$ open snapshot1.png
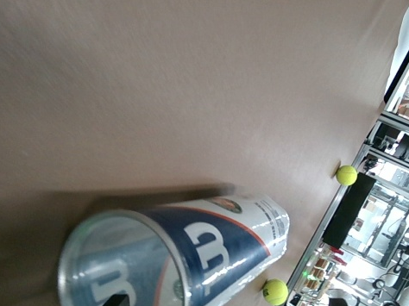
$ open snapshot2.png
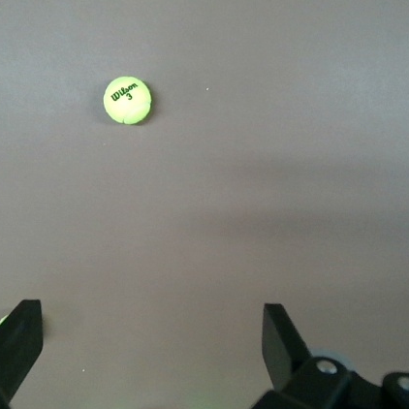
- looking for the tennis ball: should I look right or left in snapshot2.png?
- Left.
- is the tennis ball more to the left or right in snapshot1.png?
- Right.
